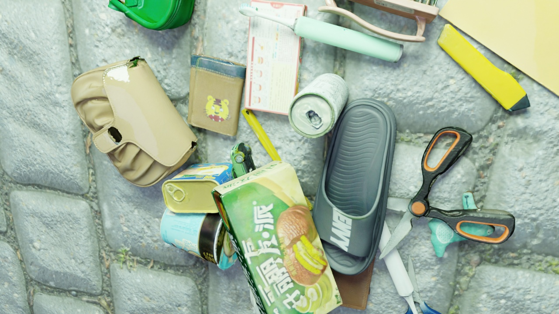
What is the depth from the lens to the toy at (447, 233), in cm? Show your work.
Edges: (437, 257), (487, 225)
Actual size parallel to the image plane ≈ 8.9 cm
Apparent size = √((487 - 437)² + (257 - 225)²) = 59 px
Focal length ≈ 400 px
Distance from the camera = focal length × actual size / apparent size = 400 × 8.9 / 59 = 60.3 cm
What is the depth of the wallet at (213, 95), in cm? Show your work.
Edges: (219, 58), (208, 130)
Actual size parallel to the image plane ≈ 11.3 cm
Apparent size = √((219 - 208)² + (130 - 58)²) = 73 px
Distance from the camera = focal length × actual size / apparent size = 400 × 11.3 / 73 = 61.9 cm
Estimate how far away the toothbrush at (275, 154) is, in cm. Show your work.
Edges: (245, 108), (309, 209)
Actual size parallel to the image plane ≈ 18.6 cm
Apparent size = √((309 - 245)² + (209 - 108)²) = 120 px
Distance from the camera = focal length × actual size / apparent size = 400 × 18.6 / 120 = 62.0 cm
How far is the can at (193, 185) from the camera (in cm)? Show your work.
Edges: (167, 180), (231, 179)
Actual size parallel to the image plane ≈ 10.5 cm
Apparent size = √((231 - 167)² + (180 - 179)²) = 64 px
Distance from the camera = focal length × actual size / apparent size = 400 × 10.5 / 64 = 65.6 cm
